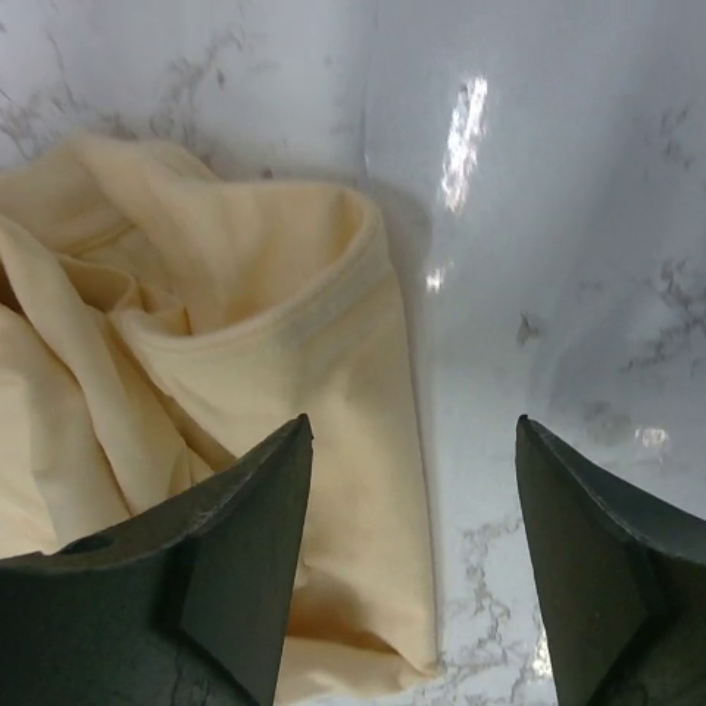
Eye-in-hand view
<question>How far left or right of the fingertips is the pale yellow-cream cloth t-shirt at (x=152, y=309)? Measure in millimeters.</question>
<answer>83 mm left or so.</answer>
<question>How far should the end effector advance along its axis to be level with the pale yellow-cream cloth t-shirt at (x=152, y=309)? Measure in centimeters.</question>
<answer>5.0 cm.</answer>
